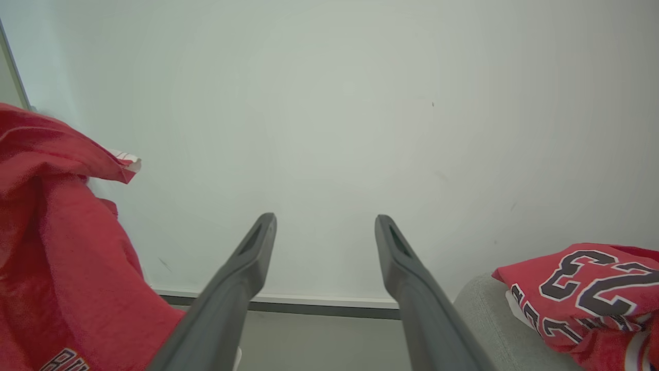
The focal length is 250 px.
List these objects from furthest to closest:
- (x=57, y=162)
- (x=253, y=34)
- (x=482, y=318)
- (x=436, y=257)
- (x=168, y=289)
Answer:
(x=168, y=289)
(x=436, y=257)
(x=253, y=34)
(x=482, y=318)
(x=57, y=162)

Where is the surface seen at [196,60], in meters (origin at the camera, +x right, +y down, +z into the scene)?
(-0.321, -0.351, 0.601)

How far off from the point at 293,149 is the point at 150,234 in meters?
0.597

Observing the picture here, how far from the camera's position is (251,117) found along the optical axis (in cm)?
62.5

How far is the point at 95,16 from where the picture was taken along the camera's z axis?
24.02 inches

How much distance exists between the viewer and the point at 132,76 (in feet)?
2.132

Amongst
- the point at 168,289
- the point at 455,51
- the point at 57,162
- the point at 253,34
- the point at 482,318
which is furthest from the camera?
the point at 168,289

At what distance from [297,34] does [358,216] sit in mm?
438

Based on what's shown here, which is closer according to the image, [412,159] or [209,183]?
[412,159]

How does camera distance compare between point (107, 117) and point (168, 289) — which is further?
point (168, 289)

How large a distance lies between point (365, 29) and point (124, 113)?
2.249 feet

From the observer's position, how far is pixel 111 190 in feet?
2.652

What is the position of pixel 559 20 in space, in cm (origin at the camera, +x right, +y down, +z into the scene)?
(42.5, -33.8, 43.4)

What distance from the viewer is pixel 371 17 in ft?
1.637

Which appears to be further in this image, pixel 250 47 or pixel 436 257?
pixel 436 257

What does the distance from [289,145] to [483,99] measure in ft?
1.433

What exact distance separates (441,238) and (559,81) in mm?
398

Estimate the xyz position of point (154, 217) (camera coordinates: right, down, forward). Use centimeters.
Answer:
(-56.4, 4.2, 80.6)

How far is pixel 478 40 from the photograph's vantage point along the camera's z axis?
0.475 metres

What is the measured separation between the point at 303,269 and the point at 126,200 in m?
0.619

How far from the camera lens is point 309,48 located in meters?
0.543

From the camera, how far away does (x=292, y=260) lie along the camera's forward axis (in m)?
0.753

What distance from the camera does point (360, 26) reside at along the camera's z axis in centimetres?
50.9
